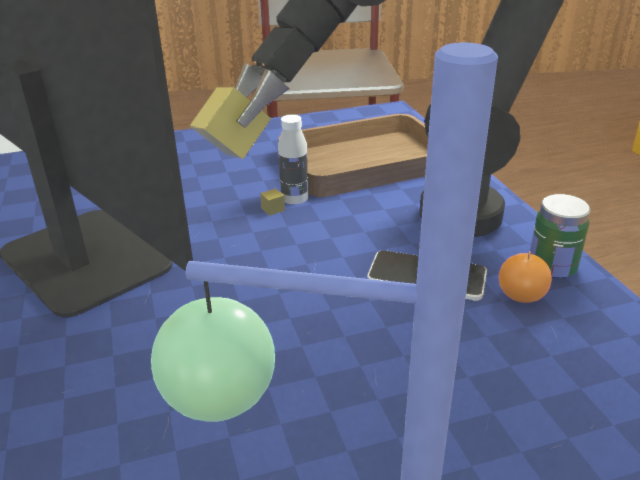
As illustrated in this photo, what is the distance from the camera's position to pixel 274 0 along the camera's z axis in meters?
2.18

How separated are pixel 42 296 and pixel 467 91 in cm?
72.4

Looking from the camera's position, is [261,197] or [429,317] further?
[261,197]

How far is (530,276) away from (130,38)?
520 mm

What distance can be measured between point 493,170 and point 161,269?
476 mm

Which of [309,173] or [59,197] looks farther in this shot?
[309,173]

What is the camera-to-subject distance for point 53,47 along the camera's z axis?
0.69 m

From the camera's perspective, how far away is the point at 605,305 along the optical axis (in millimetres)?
805

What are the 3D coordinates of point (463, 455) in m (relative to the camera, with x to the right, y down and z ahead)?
(0.137, 0.206, 0.617)

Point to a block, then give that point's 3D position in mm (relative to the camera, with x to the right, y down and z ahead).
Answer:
(272, 202), at (-73, -58, 995)

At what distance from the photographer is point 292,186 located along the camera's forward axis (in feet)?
3.33

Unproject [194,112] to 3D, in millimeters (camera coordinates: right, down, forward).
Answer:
(-596, -605, 3056)

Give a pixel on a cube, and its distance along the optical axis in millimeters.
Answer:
(225, 123), 766 millimeters

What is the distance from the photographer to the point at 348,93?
6.442 feet

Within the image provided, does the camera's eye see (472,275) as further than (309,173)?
No

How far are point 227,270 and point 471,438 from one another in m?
0.41

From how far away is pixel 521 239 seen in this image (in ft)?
3.07

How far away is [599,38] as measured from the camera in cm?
339.3

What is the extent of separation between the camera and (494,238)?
3.080ft
